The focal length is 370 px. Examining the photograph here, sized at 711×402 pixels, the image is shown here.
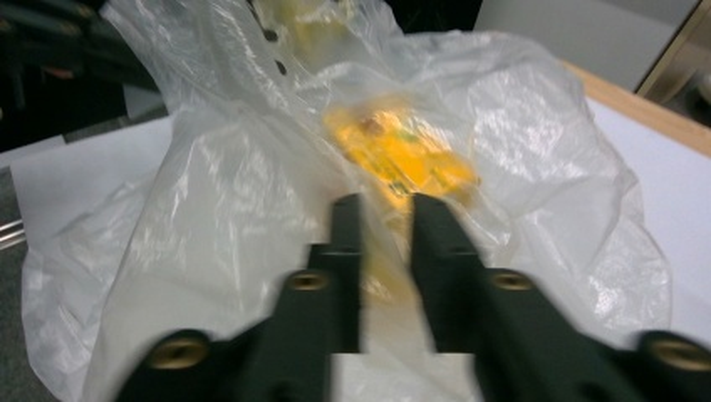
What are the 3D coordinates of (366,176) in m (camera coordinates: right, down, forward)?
(0.004, -0.009, 0.136)

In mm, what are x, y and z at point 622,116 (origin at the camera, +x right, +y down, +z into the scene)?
(275, -87, 371)

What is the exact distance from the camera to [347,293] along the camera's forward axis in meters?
0.08

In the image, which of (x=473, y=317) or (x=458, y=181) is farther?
(x=458, y=181)

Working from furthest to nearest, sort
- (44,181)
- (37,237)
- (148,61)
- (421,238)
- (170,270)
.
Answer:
(44,181) → (37,237) → (170,270) → (148,61) → (421,238)

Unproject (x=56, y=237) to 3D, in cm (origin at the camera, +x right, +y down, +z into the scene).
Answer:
(-19.4, 2.4, 23.5)

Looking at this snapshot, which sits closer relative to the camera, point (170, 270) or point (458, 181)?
point (458, 181)

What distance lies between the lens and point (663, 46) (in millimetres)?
1110

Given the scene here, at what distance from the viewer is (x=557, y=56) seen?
4.366 feet

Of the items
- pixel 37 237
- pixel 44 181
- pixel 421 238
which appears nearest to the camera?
pixel 421 238

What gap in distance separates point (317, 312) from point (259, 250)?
0.514 feet

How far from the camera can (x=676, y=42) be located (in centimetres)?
108.9

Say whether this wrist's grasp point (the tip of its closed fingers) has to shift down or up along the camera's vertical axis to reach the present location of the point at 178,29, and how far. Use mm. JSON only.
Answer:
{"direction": "up", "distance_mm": 89}

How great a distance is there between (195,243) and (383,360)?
4.94 inches

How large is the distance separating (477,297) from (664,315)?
229 mm

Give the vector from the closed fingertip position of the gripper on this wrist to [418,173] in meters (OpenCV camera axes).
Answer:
(0.014, -0.016, 0.021)

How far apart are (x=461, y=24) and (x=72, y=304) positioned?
1467mm

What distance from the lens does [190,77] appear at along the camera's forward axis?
183 mm

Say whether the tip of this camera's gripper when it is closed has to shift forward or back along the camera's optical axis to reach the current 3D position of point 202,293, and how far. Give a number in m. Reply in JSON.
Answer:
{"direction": "forward", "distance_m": 0.092}

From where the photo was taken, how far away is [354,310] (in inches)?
3.11

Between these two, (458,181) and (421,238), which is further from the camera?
(458,181)

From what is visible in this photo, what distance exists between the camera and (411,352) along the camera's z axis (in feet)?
0.65

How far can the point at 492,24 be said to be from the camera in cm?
141.6

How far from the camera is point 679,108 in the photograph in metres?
1.51

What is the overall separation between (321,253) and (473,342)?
0.04 meters

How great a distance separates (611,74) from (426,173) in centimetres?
146.4

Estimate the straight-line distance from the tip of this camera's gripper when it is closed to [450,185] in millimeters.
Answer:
31
